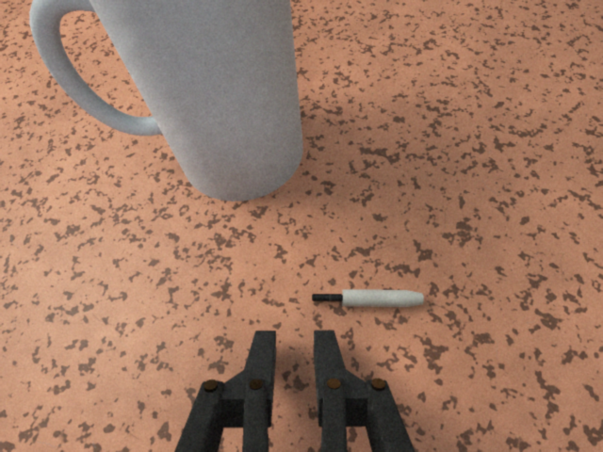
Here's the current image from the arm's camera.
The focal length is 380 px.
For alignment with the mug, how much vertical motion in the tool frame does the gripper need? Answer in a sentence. Seen from the wrist camera, the mug sits off the gripper axis vertically, at 103 millimeters up.
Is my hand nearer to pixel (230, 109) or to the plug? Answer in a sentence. Of pixel (230, 109) and the plug, the fingers are closer to the plug.
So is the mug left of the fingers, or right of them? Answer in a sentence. The lateral correction needed for the mug is to the left.
